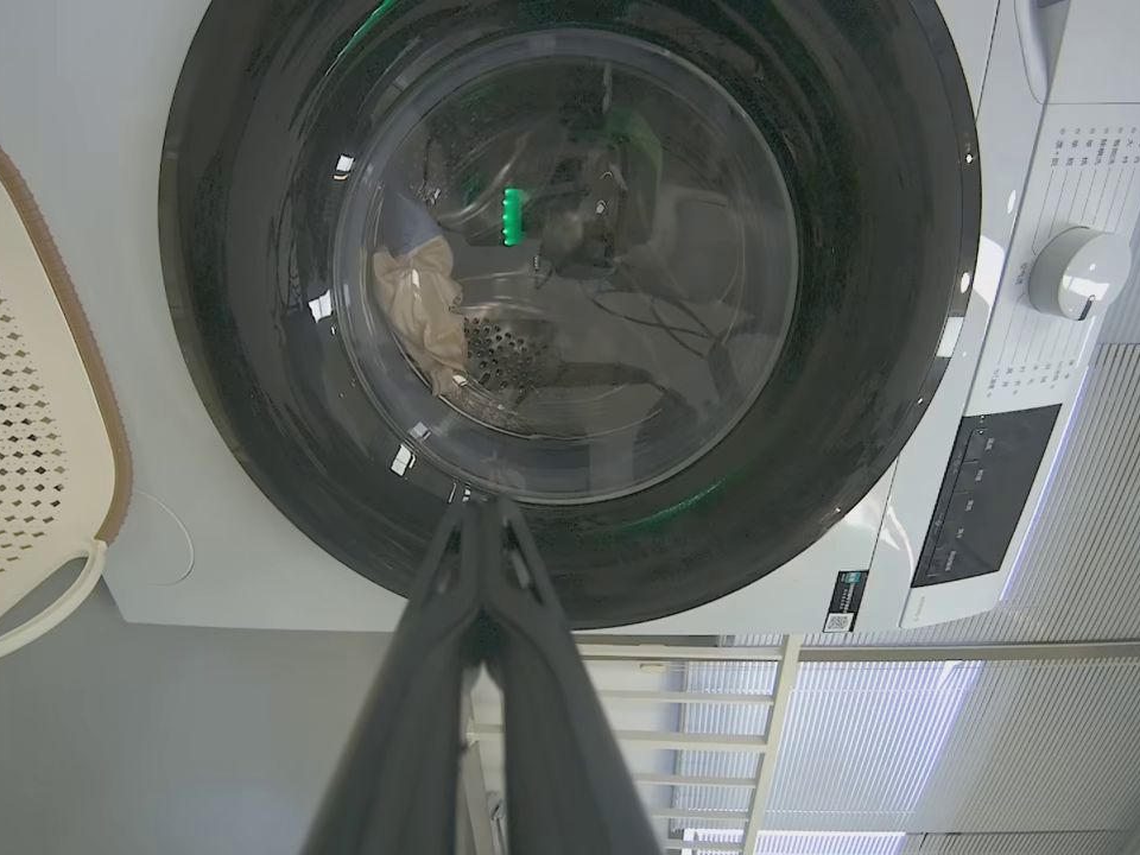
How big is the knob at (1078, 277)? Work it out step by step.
True span ≈ 5.1 cm
Edges: (1069, 318), (1090, 229)
Span in pixels = √((1090 − 1069)² + (318 − 229)²) = 91 px
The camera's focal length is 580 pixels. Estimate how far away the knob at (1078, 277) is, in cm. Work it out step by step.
Depth = focal length × true span / span in pixels = 580 × 5.1 / 91 = 32.5 cm
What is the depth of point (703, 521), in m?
0.39
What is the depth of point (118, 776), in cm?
57.8
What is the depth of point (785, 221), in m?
0.34
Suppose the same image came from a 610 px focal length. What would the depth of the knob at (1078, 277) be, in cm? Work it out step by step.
Depth = focal length × true span / span in pixels = 610 × 5.1 / 91 = 34.2 cm
